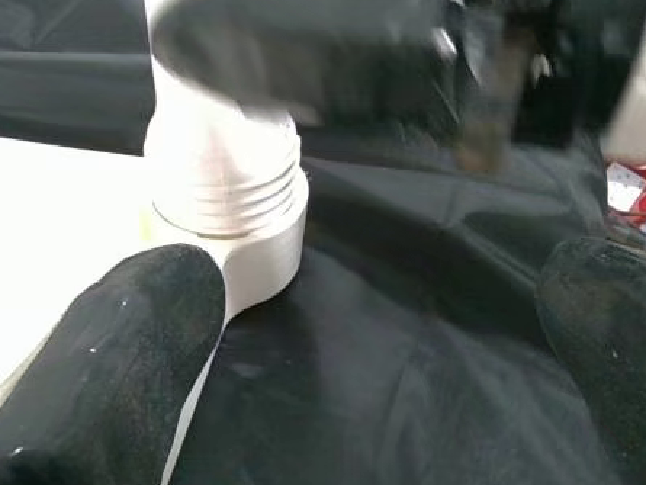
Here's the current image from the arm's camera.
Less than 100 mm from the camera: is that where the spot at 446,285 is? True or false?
False.
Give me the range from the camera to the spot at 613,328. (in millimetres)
I'd estimate 77 mm.
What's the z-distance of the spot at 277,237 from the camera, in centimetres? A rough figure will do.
Looks like 20 cm.
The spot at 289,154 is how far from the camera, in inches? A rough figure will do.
About 7 in.
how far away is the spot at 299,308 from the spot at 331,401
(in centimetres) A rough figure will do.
About 4 cm apart.
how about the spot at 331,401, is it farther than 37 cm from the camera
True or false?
False.
